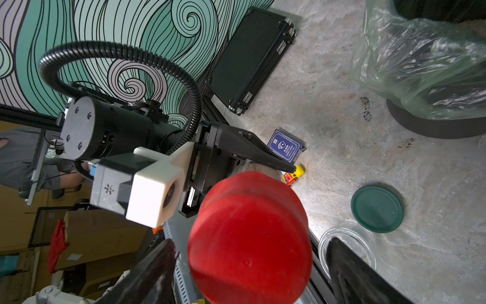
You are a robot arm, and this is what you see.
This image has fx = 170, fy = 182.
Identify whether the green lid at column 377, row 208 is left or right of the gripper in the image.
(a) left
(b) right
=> b
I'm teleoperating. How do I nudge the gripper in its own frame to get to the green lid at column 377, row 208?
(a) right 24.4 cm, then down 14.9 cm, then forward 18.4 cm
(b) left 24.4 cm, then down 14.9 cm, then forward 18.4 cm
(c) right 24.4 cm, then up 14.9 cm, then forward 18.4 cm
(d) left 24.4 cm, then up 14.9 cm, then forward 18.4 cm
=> a
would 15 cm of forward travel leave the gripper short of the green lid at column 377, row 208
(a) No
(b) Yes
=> b
